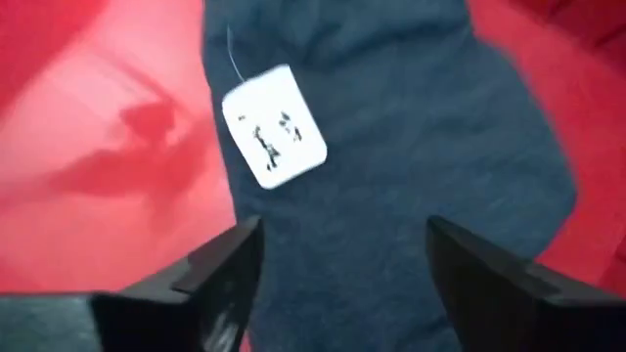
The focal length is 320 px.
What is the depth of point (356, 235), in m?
0.16
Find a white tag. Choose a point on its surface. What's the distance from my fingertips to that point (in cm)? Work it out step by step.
Where the fingertips would meet: at (345, 231), depth ≈ 10.9 cm
White tag: at (275, 128), depth ≈ 14.8 cm
Forward = object depth - fingertip depth = 14.8 - 10.9 = 3.9 cm
Right of the fingertips ≈ -2.9 cm
Down from the fingertips ≈ -4.1 cm
Total distance = √(forward² + right² + down²) = √(3.9² + (-2.9)² + (-4.1)²) = 6.4 cm
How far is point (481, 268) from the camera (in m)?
0.07
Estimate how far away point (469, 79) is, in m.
0.16
